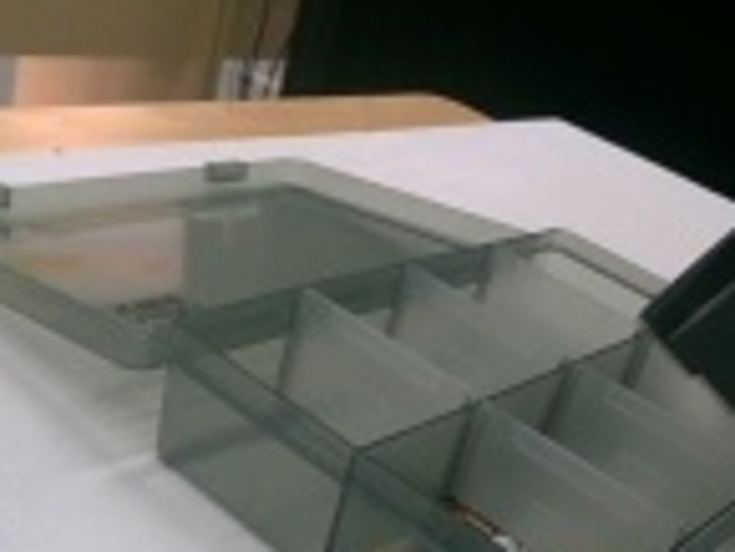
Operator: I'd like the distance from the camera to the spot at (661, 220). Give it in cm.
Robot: About 61 centimetres.
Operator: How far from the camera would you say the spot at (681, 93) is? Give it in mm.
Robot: About 1079 millimetres.
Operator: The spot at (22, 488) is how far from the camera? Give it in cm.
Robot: About 26 centimetres.
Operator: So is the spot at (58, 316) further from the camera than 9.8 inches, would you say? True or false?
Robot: True.
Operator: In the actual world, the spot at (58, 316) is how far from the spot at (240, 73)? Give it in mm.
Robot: About 1674 millimetres.
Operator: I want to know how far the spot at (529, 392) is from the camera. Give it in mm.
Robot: About 297 millimetres.
